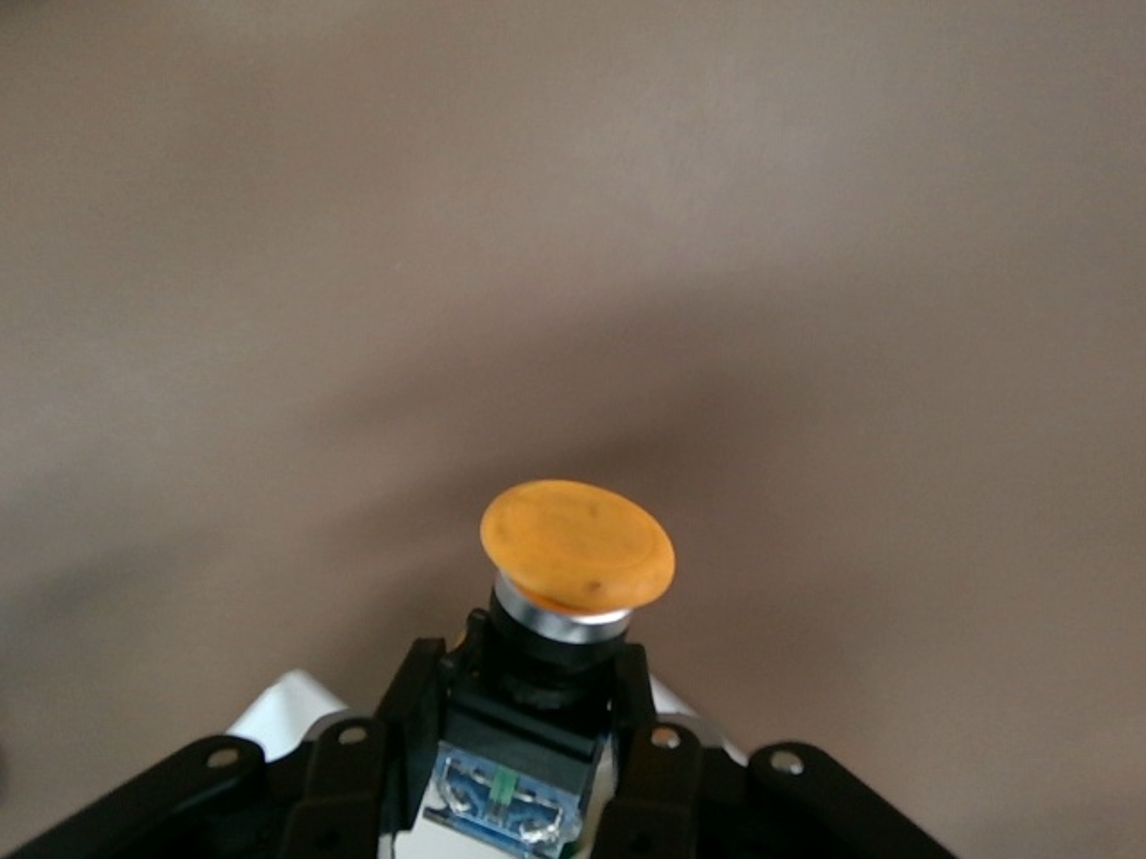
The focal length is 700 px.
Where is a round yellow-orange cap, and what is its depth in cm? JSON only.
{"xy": [575, 544], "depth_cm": 14.2}
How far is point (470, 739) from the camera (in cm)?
14.1
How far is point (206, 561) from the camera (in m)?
0.55
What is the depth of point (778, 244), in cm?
43.1
